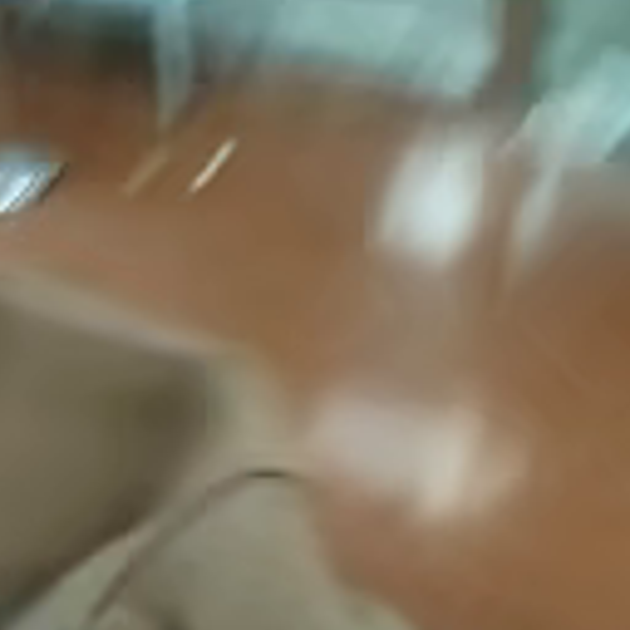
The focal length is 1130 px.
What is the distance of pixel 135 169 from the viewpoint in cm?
145.5

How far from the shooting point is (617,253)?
1.29 meters

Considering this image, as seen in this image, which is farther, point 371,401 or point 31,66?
point 31,66

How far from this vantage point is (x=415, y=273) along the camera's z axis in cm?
126.5

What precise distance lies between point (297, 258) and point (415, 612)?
507mm

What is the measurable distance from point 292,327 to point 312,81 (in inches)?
19.87

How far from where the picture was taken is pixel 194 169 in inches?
57.16

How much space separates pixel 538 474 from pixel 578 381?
0.445 feet

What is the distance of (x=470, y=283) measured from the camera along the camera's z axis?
1.25m

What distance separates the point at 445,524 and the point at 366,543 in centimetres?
7.2

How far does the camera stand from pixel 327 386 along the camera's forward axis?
44.03 inches

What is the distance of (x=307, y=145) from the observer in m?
1.49

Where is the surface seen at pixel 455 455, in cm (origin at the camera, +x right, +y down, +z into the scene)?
(12.9, 12.9, 104.2)

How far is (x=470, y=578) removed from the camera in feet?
3.05

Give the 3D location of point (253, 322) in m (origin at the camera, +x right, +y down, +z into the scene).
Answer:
(-0.065, 0.008, 1.200)

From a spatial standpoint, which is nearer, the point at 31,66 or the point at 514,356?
the point at 514,356

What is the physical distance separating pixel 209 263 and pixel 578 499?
50.6cm

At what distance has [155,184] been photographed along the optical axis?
142.5 cm

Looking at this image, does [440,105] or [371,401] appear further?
[440,105]

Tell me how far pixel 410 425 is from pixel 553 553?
0.628 ft

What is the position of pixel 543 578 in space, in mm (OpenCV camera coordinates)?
(188, 216, 928)
